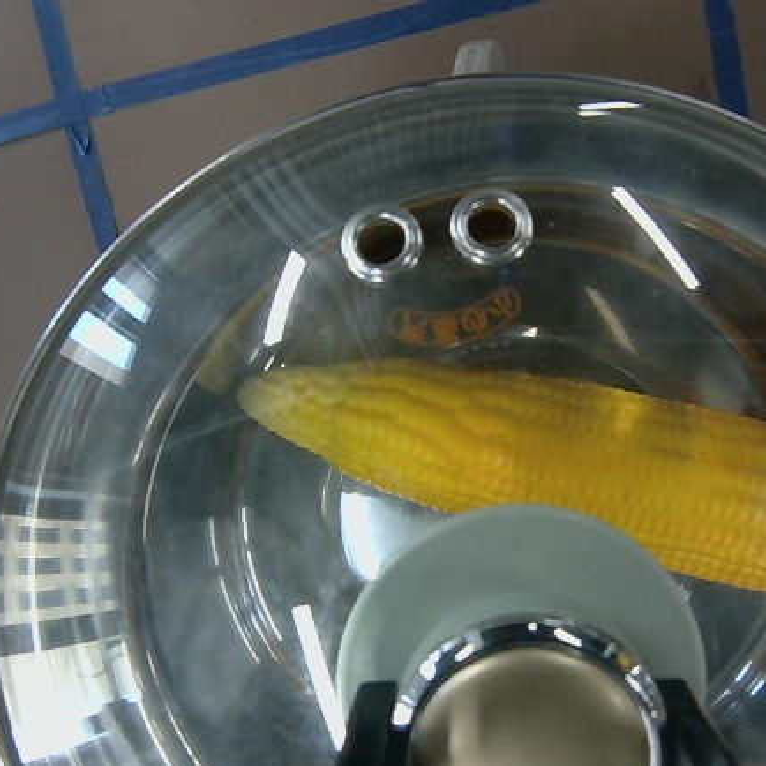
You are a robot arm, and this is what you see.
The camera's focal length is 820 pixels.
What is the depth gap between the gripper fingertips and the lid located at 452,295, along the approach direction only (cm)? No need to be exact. 8 cm.
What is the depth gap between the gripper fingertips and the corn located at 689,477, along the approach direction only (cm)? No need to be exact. 7 cm.
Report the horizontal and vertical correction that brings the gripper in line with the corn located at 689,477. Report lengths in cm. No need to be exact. Right 5 cm / up 4 cm.
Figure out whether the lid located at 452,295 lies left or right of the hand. Left.
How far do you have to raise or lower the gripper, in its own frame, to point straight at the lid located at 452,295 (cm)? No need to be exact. Up 9 cm.
